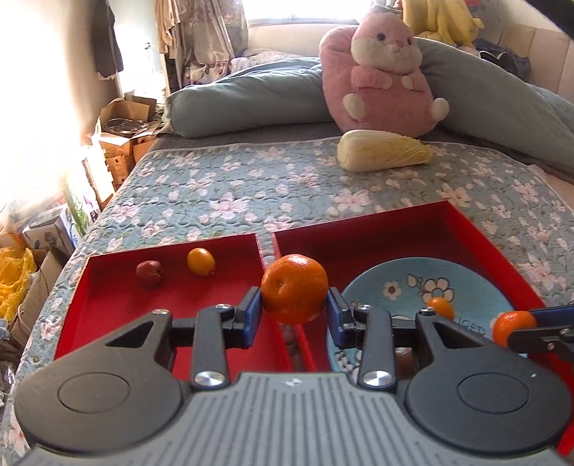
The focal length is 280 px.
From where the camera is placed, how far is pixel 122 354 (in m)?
0.064

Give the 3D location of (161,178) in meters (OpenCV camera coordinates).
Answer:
(-0.269, -0.115, 0.558)

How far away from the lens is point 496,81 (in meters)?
0.580

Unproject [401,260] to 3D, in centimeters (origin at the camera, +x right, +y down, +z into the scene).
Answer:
(12.7, 3.1, 29.8)

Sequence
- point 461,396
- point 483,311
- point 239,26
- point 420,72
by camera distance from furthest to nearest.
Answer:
point 239,26
point 420,72
point 483,311
point 461,396

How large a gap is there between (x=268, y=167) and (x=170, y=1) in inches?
70.24

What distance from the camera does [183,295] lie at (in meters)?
0.316

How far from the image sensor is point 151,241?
0.401m

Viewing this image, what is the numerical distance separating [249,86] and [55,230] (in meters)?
0.841

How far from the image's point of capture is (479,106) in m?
0.617

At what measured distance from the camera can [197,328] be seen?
0.087 meters

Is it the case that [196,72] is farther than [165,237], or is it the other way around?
[196,72]

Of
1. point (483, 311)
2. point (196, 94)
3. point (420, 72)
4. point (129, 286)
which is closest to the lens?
point (483, 311)

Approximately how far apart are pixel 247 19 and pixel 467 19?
1684 millimetres

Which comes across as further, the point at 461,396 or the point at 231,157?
the point at 231,157

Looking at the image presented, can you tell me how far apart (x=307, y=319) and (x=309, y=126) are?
69.4cm

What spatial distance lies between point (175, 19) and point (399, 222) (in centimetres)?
205.2

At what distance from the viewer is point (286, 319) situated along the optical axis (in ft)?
0.471

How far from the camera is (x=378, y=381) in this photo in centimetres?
5.8

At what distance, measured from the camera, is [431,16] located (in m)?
1.196

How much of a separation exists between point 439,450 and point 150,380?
2.54 inches

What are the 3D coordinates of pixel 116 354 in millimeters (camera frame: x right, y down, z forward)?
(-47, 34, 63)

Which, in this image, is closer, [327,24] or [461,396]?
[461,396]
